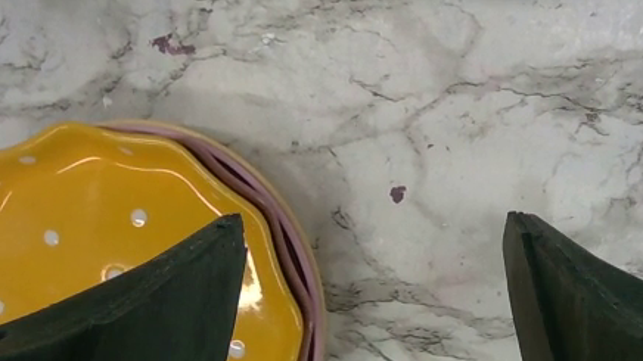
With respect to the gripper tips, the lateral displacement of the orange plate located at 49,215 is 16.3 centimetres left.
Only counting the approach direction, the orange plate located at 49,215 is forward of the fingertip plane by 7.6 centimetres.
